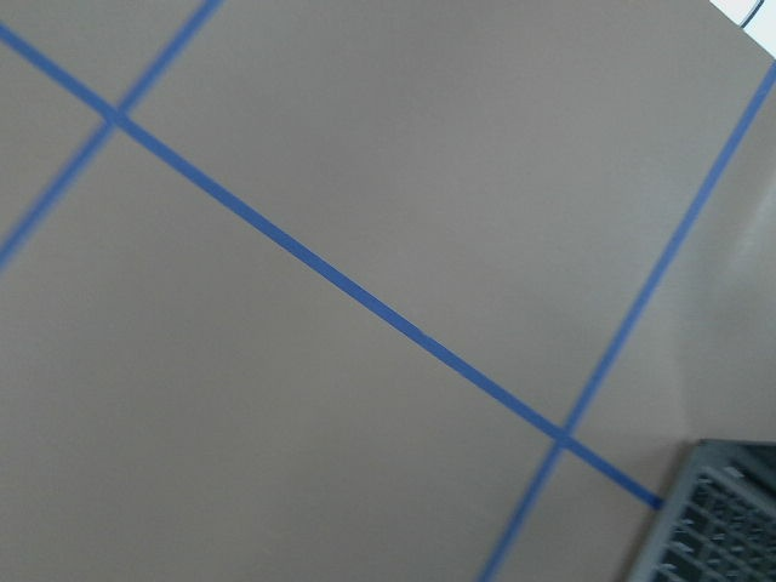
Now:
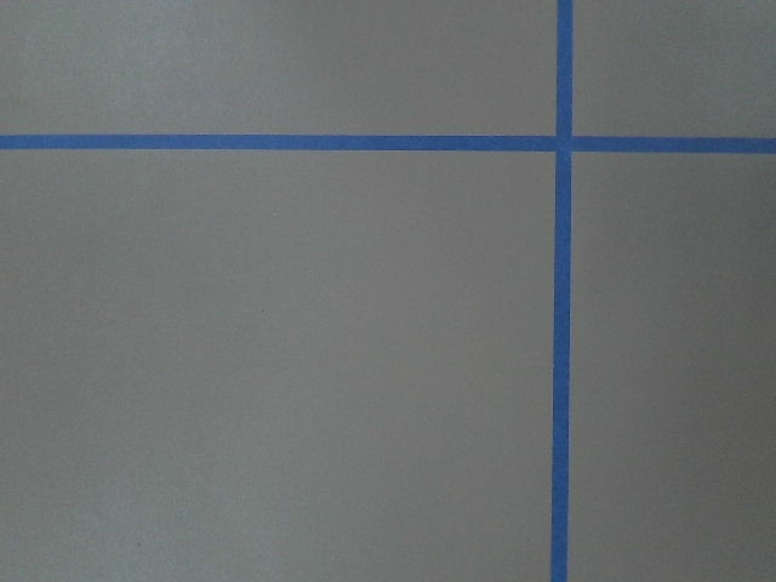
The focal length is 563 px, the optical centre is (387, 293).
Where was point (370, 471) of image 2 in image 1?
out of view
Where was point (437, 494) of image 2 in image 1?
out of view
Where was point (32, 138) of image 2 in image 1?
out of view
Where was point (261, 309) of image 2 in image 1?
out of view
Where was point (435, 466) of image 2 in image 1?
out of view
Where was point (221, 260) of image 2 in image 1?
out of view
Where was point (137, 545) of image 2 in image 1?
out of view
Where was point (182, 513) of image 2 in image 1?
out of view
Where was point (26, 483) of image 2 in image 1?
out of view
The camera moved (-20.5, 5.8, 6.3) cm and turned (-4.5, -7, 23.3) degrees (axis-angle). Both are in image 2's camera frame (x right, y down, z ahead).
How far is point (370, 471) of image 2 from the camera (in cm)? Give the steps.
In image 1: out of view, so can't triangulate
Estimated depth ≈ 35.2 cm
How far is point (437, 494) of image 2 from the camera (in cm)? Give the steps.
In image 1: out of view, so can't triangulate
Estimated depth ≈ 34.9 cm
